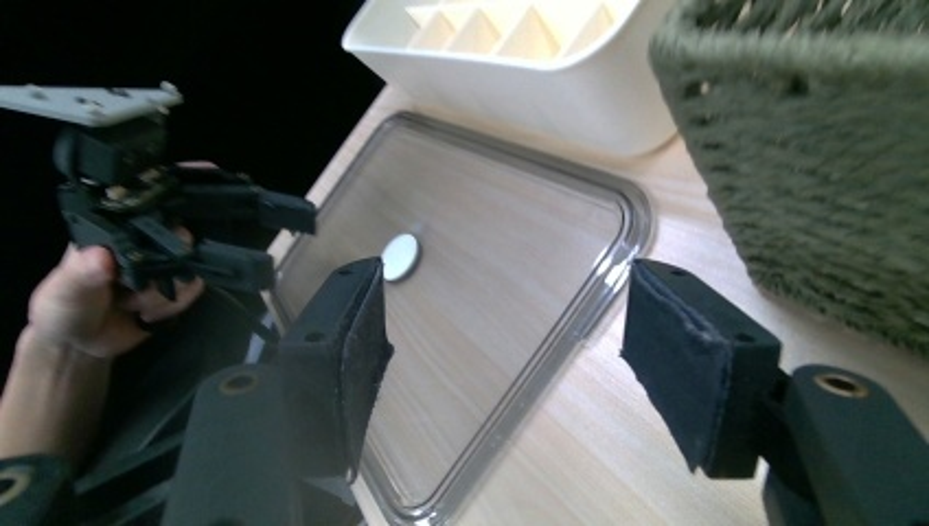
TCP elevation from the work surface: 10.8 cm
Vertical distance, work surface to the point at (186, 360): 4.5 cm
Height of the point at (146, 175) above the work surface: 14.3 cm
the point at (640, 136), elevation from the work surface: 1.6 cm
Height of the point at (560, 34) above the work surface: 1.8 cm
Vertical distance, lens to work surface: 19.0 cm
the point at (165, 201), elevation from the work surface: 12.8 cm
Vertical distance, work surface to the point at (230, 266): 9.8 cm
